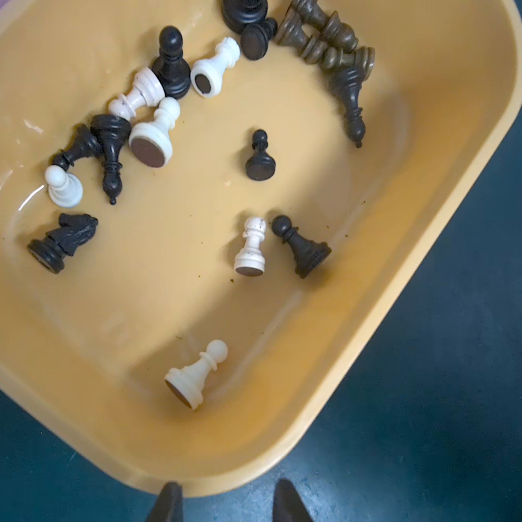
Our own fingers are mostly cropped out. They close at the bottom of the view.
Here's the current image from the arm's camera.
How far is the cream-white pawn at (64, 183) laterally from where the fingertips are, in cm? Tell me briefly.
Close to 7.3 cm left.
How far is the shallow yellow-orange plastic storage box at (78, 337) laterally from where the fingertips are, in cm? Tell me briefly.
Close to 7.1 cm left.
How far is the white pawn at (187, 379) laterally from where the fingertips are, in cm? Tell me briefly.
Close to 1.8 cm left.
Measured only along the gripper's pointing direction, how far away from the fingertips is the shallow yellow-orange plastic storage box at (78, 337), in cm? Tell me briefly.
Something like 8.3 cm.
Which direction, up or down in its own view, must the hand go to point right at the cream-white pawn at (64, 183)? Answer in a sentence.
Shift up, then it points at the cream-white pawn at (64, 183).
